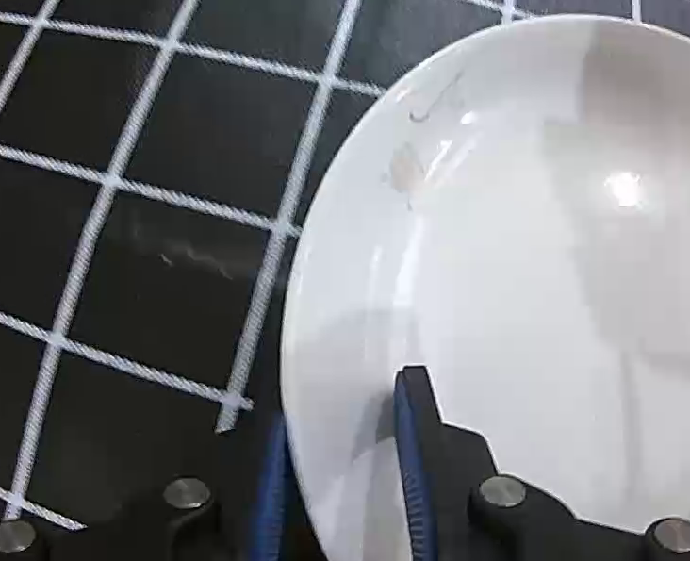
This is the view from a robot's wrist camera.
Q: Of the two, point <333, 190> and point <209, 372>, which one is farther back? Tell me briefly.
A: Point <209, 372>, it's more distant.
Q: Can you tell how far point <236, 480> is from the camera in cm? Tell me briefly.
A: About 8.5 cm.
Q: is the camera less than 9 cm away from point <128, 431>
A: no
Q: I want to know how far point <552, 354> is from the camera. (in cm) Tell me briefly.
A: 14.4 cm, roughly.
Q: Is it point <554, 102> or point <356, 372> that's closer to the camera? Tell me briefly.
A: Point <356, 372> is nearer.
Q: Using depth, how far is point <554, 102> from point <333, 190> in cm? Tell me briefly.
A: Straight line: 7.2 cm.
